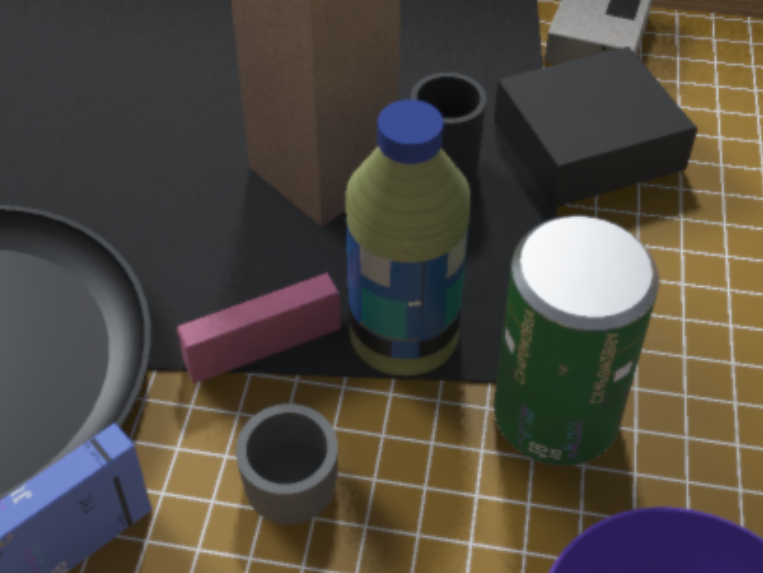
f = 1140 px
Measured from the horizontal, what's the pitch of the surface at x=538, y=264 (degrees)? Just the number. 0
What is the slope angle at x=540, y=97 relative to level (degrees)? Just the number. 0
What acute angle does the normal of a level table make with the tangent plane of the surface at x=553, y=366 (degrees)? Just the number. 0
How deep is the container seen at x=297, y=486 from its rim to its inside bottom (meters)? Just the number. 0.028
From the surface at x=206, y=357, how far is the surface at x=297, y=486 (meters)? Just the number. 0.098
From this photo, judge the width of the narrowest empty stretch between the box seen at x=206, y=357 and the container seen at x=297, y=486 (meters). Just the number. 0.051
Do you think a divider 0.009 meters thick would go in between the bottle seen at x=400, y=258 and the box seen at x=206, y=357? No.
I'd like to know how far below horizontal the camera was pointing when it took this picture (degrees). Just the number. 51
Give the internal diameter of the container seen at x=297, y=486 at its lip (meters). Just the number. 0.040
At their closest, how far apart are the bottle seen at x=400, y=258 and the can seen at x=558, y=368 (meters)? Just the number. 0.032
